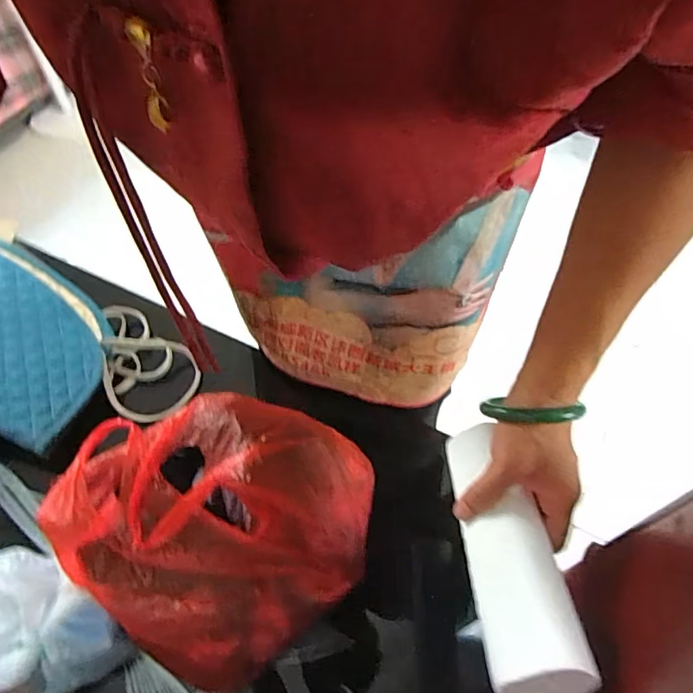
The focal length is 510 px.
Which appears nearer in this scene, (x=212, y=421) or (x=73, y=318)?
(x=212, y=421)

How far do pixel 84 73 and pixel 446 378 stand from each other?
53.2 cm

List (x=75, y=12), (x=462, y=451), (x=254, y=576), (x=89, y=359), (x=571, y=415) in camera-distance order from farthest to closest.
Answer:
(x=89, y=359) → (x=254, y=576) → (x=462, y=451) → (x=571, y=415) → (x=75, y=12)

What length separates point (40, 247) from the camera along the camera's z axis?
79.8cm

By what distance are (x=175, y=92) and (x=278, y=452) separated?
363 millimetres

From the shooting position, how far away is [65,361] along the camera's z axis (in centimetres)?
67.8

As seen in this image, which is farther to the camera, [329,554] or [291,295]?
[291,295]

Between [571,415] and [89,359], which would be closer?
[571,415]

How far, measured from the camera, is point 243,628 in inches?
18.93

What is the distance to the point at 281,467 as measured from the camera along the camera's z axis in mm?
479

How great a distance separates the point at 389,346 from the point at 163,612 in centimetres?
37.2

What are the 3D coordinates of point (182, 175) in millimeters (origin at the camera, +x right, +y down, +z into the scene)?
(-70, -73, 221)

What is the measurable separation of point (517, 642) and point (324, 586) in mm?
228

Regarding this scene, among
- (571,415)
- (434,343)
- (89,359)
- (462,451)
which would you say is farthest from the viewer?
(89,359)

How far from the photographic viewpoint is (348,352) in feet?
2.104

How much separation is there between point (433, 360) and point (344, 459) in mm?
160

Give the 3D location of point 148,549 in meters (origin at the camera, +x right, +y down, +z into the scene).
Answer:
(-0.203, 0.208, 0.497)

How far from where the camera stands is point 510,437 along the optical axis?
1.249ft

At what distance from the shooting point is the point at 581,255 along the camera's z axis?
0.382 meters

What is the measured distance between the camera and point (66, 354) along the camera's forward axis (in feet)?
2.238

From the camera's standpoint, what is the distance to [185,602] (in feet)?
1.567

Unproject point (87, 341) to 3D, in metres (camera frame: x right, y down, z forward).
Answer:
(-0.369, -0.006, 0.709)
